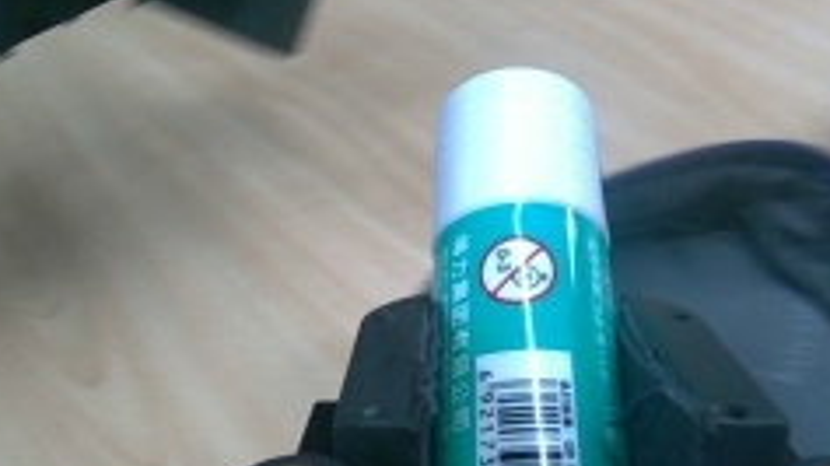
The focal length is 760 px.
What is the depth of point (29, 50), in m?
0.357
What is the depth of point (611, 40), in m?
0.304
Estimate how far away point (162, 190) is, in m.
0.279
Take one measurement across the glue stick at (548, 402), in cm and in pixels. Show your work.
Actual size ≈ 2.0 cm
Endpoints: (443, 402), (618, 402)
Size in the image = 618 - 443 = 175 px
